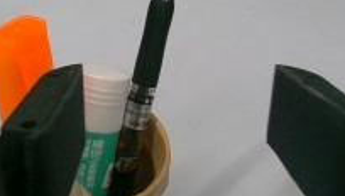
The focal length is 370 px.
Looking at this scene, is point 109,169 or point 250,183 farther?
point 250,183

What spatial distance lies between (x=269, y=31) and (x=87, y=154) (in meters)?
0.251

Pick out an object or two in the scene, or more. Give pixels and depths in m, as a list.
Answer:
- black pen (144, 85): 0.161 m
- white-capped green tube (100, 132): 0.159 m
- orange-capped marker (19, 60): 0.125 m

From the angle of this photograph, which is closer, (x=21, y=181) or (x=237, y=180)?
(x=21, y=181)

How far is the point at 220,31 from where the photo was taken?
0.347 meters

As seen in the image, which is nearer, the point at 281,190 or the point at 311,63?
the point at 281,190

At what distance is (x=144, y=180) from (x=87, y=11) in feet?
0.674

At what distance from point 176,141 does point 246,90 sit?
0.258ft

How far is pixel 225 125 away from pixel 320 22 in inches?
6.98

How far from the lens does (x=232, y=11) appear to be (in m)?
0.370

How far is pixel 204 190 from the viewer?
0.239 meters

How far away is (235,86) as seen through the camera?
30.3cm

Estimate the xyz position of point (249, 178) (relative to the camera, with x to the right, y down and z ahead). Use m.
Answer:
(0.051, 0.054, 0.250)

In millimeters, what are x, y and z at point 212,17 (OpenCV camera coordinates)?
(38, -78, 359)

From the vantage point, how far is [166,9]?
15.2 cm

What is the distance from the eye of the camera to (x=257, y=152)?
0.263m

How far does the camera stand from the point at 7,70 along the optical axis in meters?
0.126

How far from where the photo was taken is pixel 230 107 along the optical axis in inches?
11.34
